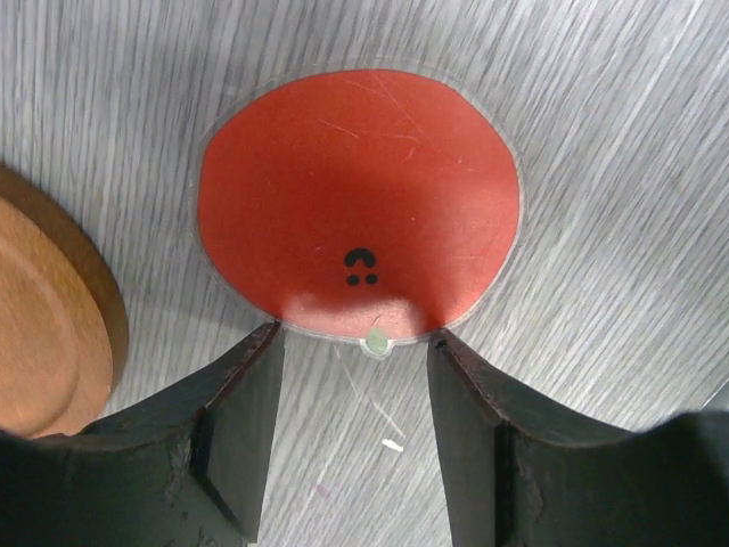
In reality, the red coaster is 3 inches wide.
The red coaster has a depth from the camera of 5 inches.
